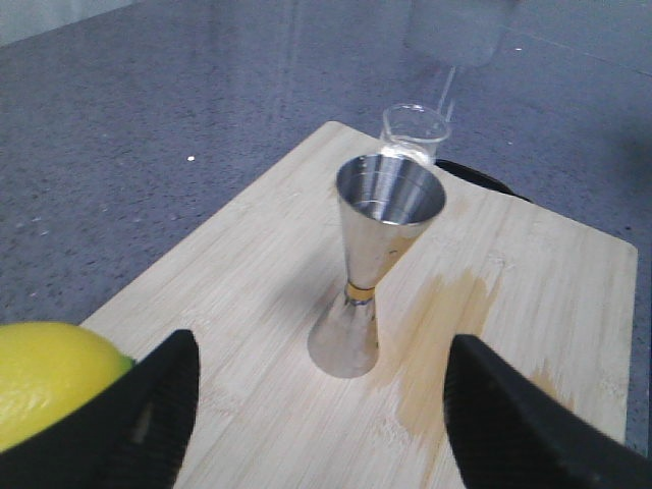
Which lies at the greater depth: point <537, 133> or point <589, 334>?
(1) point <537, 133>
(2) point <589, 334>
1

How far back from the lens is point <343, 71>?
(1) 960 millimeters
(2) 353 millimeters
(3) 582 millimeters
3

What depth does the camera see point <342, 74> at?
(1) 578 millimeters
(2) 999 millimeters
1

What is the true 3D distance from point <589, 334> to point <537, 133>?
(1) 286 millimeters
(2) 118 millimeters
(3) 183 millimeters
1

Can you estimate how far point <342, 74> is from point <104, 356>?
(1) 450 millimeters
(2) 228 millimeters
1

